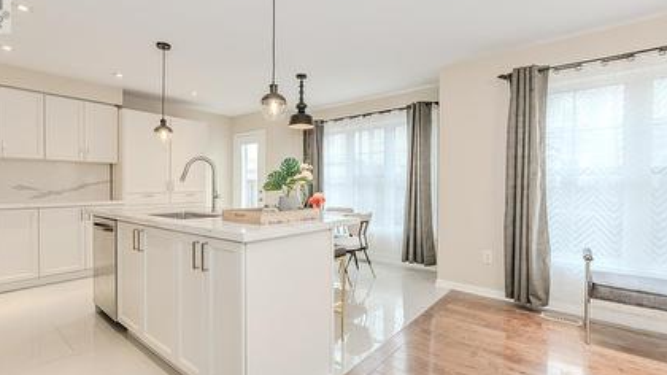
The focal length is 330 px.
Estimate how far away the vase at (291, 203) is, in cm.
207.0
